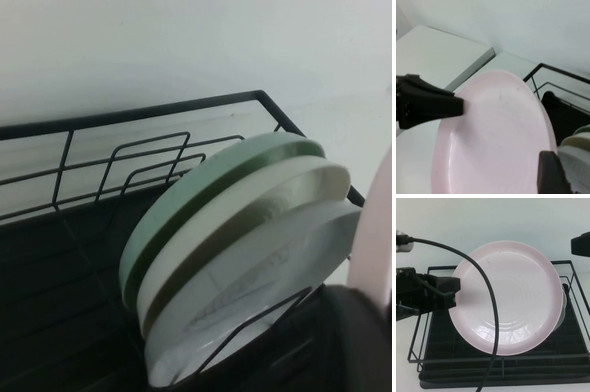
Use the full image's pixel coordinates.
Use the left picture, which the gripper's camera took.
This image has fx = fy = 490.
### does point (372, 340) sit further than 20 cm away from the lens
No

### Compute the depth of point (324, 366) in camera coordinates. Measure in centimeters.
10.7 cm

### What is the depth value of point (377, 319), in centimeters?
9.4 cm

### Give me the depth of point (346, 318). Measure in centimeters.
9.5 cm

